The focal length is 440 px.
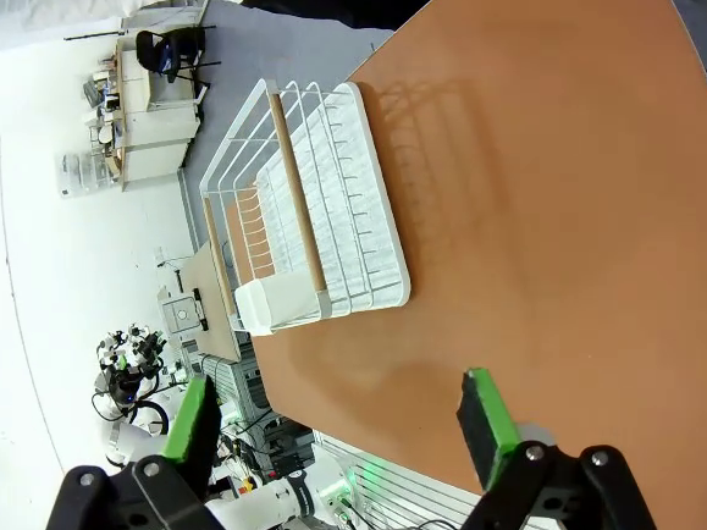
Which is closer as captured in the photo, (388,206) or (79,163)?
(388,206)

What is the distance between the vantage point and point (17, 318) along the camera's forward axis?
2897mm

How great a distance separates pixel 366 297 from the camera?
2.195 ft

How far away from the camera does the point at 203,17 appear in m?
3.702

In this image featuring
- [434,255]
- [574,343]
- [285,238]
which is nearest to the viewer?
[574,343]

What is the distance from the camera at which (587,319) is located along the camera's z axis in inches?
14.18

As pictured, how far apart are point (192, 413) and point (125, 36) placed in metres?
4.143

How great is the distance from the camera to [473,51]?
0.424 meters

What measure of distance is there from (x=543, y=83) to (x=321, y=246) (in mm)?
506

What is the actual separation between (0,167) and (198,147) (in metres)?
2.100

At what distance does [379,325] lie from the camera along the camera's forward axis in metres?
0.675

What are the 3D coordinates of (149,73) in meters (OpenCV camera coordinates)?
(-1.757, -1.674, 3.314)

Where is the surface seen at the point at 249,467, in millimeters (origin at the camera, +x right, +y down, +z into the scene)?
(-517, 1008, 2010)

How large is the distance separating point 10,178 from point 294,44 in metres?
2.909

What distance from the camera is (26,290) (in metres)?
2.999

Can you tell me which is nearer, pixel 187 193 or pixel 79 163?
pixel 79 163

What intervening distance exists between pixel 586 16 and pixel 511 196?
193 mm

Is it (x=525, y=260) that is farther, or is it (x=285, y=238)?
(x=285, y=238)

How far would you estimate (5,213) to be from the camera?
302.6cm

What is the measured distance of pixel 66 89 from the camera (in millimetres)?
3253

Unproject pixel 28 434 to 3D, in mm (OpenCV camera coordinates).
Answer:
(-2621, 1344, 2691)

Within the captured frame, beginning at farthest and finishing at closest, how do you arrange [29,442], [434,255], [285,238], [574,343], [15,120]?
[15,120]
[29,442]
[285,238]
[434,255]
[574,343]

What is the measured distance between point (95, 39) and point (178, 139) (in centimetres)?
126.1
